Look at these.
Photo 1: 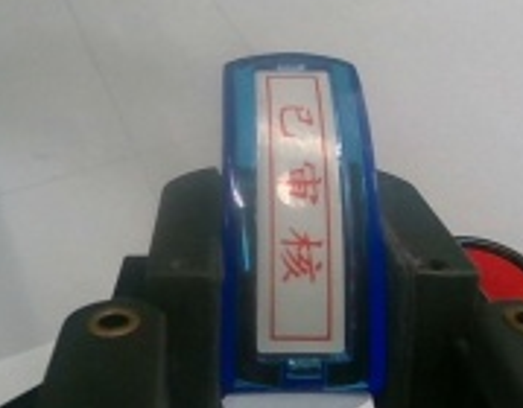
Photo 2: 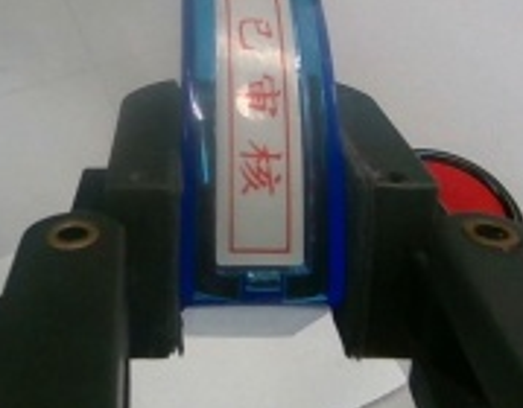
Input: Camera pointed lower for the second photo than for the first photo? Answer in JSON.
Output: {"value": "yes"}
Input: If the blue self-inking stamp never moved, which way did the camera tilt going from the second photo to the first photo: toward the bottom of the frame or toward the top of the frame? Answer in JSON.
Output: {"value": "toward the top of the frame"}
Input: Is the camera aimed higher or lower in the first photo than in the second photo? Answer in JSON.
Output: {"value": "higher"}
